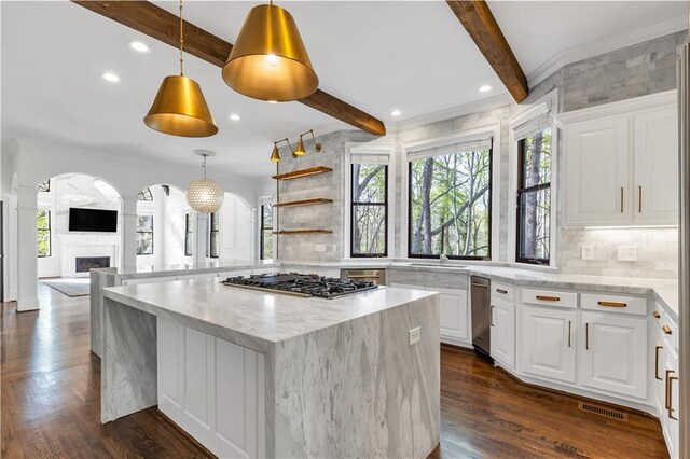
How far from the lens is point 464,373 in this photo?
315 centimetres

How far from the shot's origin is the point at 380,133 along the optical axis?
480 cm

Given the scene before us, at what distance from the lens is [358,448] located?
1496 mm

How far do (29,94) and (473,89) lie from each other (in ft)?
15.9

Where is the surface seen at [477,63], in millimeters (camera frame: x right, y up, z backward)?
(1229, 1550, -3221)

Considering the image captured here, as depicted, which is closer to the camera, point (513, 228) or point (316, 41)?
point (316, 41)

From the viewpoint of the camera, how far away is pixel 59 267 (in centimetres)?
1022

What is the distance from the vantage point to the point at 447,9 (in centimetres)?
246

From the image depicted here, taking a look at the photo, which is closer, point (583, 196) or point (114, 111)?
point (583, 196)

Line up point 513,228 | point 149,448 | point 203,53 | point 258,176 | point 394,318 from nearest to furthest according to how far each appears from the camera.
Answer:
point 394,318 → point 149,448 → point 203,53 → point 513,228 → point 258,176

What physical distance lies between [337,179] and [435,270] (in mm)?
1935

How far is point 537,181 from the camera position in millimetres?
3613

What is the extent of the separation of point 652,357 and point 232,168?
7543mm

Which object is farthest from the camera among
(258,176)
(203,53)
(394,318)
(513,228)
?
(258,176)

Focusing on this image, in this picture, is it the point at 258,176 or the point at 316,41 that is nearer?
the point at 316,41

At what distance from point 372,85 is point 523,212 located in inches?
84.8

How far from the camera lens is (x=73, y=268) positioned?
10250 millimetres

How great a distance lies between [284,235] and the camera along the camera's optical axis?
225 inches

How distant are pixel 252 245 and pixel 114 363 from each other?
696 centimetres

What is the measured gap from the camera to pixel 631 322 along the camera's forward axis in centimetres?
238

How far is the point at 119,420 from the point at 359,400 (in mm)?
1881

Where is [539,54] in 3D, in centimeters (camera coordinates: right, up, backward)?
(174, 156, -309)

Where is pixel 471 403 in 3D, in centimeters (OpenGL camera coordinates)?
(94, -130, -258)
